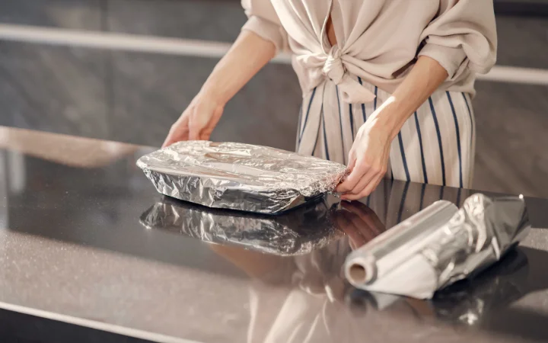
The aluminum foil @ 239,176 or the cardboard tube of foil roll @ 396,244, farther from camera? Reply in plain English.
The aluminum foil.
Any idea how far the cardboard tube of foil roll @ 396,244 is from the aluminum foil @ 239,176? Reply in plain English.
Somewhere around 0.36 meters.
